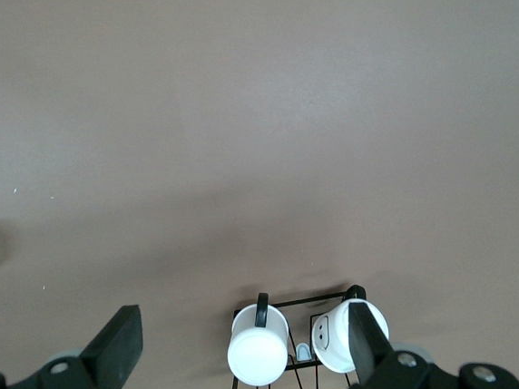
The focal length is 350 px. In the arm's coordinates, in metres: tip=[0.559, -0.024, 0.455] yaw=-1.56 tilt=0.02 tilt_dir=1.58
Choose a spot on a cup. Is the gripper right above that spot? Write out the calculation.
Cup: pixel (258, 347)
Going straight down, the gripper lands at: (264, 186)
Error right in the image ≈ -0.009 m
Error up in the image ≈ -0.218 m
Image right, in the arm's axes = (cos(yaw), sin(yaw)) = (cos(-1.56), sin(-1.56)) = (0.011, -1.000)
Image up, in the arm's axes = (-sin(yaw), cos(yaw)) = (1.000, 0.011)
Move = error right × image right + error up × image up = -0.009 × (0.011, -1.000) + (-0.218) × (1.000, 0.011) = (-0.218, 0.007) m
New position = tip + move = (0.559, -0.024) + (-0.218, 0.007) = (0.341, -0.017) m
Distance to move = √((-0.218)² + 0.007²) = 0.218 m
Lined up (within 0.02 m)? 0.218 ≥ 0.02, so no
